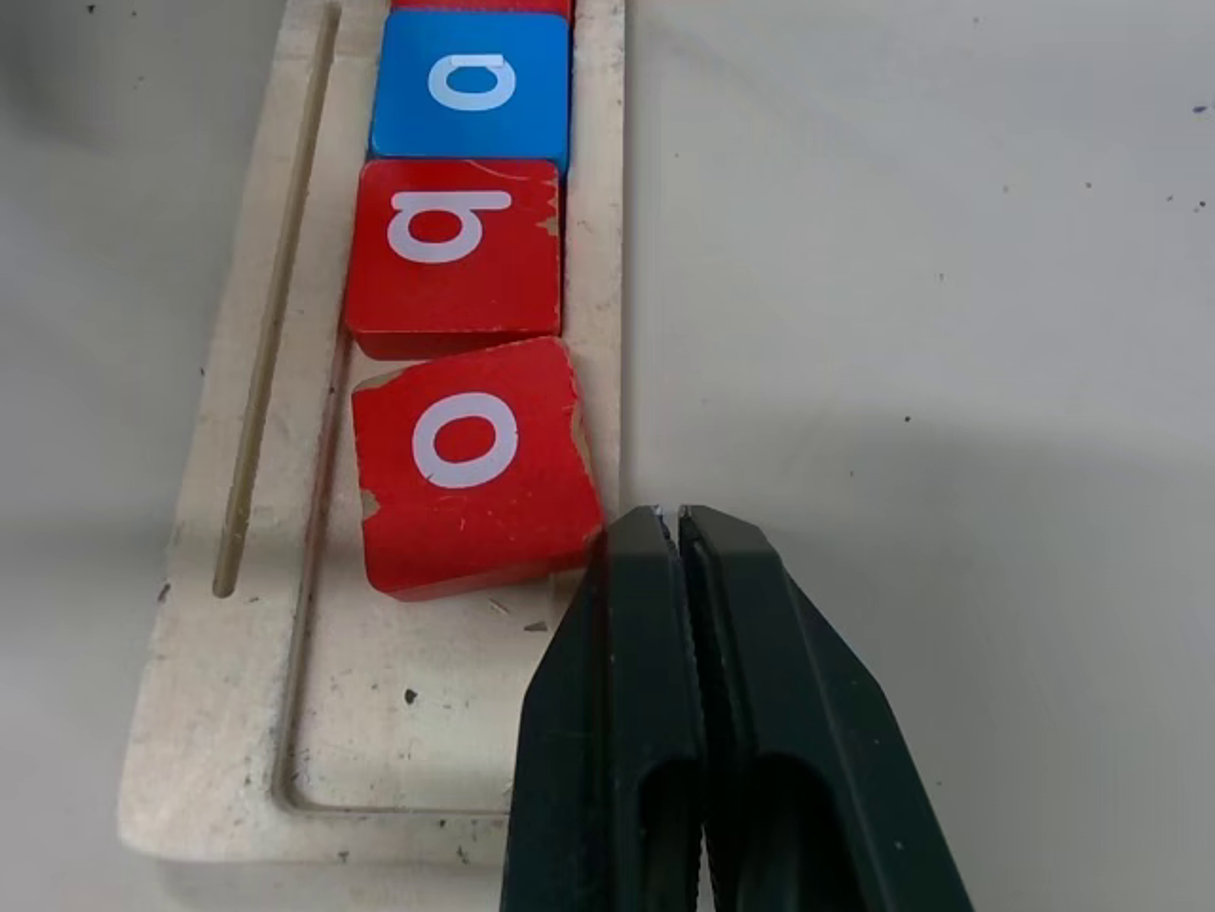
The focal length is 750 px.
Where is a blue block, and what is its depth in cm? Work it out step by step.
Location: (475, 84)
Edge pixels: (379, 79), (568, 94)
Size in pixels = sqrt((568 - 379)^2 + (94 - 79)^2) = 190 px
Actual size: about 3.1 cm
Depth = focal length * actual size / size in pixels = 750 * 3.1 / 190 = 12.2 cm
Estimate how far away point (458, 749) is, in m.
0.095
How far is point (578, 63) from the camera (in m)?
0.134
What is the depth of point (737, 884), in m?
0.063
